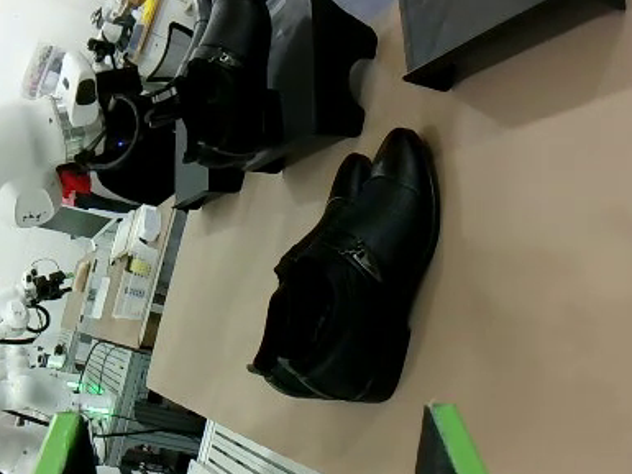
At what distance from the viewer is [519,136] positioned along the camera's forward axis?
48.1 centimetres

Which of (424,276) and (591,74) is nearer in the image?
(591,74)

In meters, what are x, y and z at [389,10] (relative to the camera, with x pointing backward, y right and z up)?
(-0.767, 0.106, 0.307)

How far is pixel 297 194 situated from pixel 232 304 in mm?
224

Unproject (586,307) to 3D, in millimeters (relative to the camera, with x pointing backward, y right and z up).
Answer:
(-375, 186, -46)

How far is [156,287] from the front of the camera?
84.19 inches

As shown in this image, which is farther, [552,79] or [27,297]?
[27,297]

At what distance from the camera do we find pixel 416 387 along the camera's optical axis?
1.644ft

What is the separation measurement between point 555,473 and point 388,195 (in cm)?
29.3

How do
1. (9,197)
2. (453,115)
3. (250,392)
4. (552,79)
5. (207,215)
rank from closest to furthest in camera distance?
(552,79)
(453,115)
(9,197)
(250,392)
(207,215)

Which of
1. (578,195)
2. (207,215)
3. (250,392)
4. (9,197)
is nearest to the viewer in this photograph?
(578,195)

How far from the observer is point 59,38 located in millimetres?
5056

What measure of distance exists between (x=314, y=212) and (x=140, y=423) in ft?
5.424

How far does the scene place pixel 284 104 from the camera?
0.772 metres

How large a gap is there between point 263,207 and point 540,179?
0.564 m

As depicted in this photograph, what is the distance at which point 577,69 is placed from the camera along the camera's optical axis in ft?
1.441

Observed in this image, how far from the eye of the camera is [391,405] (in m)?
0.522

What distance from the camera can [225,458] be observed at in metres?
1.088

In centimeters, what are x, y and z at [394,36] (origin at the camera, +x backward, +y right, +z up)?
(-72.8, 10.5, 25.5)

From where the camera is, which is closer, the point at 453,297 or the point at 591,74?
the point at 591,74

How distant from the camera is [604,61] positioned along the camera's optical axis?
41.3cm

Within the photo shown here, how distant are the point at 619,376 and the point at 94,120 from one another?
1.923ft

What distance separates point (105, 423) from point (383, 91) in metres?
1.822
